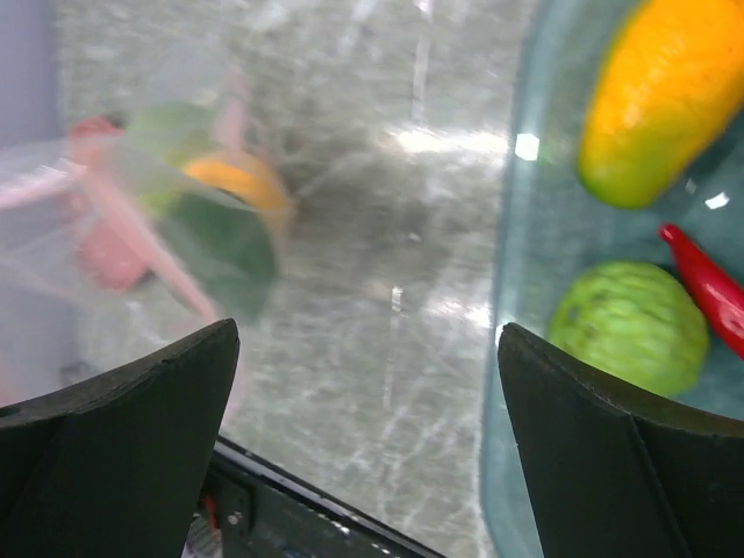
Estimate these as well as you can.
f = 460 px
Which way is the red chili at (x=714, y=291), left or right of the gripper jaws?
Right
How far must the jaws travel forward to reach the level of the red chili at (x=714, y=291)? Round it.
6 cm
